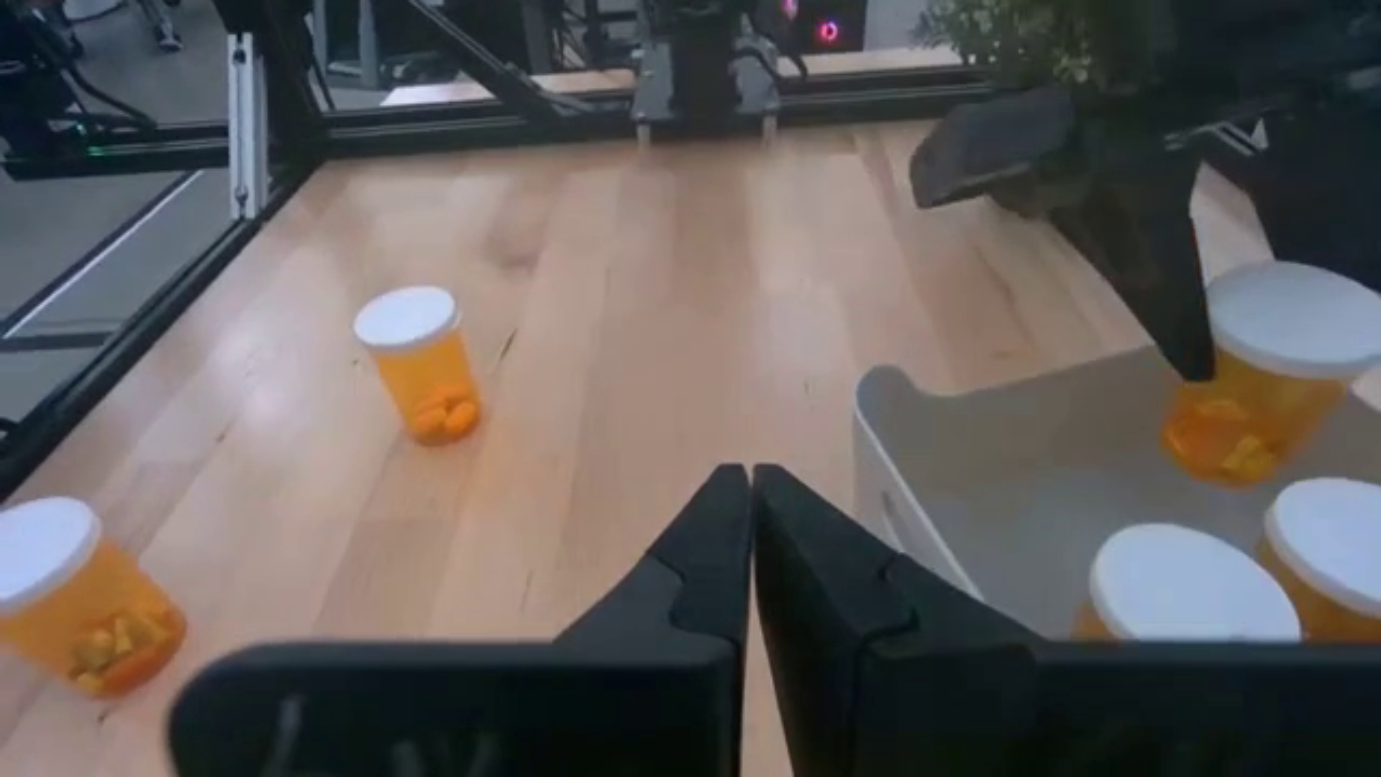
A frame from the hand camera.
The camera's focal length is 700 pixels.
Is the claim 'the white cap at (x=1177, y=585) is not on the right side of the photo' correct? Format: JSON

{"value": "no"}

In a horizontally mirrored copy of this shot, the pill bottle at (x=411, y=320) sits on which side of the white cap at (x=1177, y=585), left or right? Format: JSON

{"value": "right"}

Would the pill bottle at (x=411, y=320) lead if the pill bottle at (x=411, y=320) and the white cap at (x=1177, y=585) got reeled in toward the camera together? Format: JSON

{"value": "no"}

Would `dist(the pill bottle at (x=411, y=320)) < dist(the white cap at (x=1177, y=585))` evaluate to true, with dist measured from the camera? Format: JSON

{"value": "no"}

